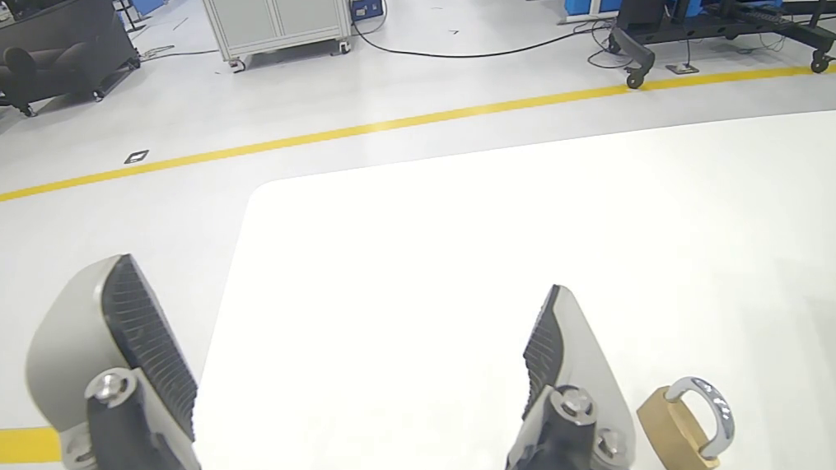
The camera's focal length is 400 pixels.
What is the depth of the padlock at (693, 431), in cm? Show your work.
Physical span ≈ 4.5 cm
Edge pixels: (669, 385), (713, 469)
Span in the image = √((713 − 669)² + (469 − 385)²) = 95 px
Depth = focal length × physical span ÷ span in the image = 400 × 4.5 ÷ 95 = 18.9 cm
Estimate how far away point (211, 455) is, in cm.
26.4
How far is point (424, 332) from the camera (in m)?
0.303
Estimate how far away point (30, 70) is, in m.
2.746
